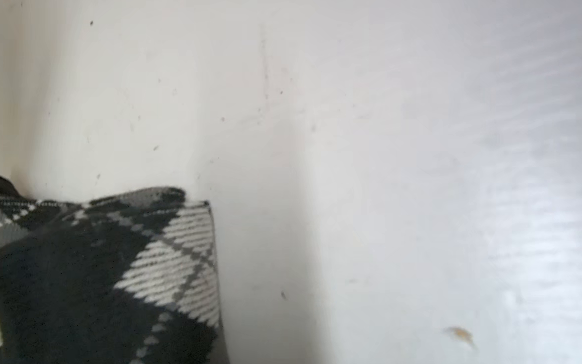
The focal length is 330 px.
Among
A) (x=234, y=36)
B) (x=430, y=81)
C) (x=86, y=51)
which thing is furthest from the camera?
(x=86, y=51)

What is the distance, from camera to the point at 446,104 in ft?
0.35

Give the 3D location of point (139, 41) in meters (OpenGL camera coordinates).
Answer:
(-0.076, 0.066, -0.160)

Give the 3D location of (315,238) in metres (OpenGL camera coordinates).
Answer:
(0.007, -0.016, -0.104)

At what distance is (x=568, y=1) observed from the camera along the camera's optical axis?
10.7 centimetres

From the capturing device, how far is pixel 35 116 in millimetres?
171

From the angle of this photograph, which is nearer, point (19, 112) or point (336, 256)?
point (336, 256)

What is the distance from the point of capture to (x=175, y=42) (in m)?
0.15

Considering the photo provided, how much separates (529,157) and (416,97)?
0.03 metres

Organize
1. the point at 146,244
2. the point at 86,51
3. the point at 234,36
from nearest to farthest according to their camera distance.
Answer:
the point at 146,244
the point at 234,36
the point at 86,51

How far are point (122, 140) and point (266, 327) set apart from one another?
0.332 ft

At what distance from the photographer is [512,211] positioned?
9.3cm

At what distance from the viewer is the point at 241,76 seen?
132 millimetres

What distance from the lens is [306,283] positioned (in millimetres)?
100

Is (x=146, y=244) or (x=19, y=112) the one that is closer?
(x=146, y=244)

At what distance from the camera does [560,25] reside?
0.346ft

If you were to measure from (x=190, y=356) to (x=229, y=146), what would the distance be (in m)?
0.07

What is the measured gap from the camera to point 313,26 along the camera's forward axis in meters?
0.13

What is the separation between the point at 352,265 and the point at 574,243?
4.7cm

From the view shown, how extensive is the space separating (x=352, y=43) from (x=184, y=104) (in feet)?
0.22

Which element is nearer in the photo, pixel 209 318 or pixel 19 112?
pixel 209 318

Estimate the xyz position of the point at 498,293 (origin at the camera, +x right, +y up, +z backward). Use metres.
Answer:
(0.048, -0.025, -0.088)
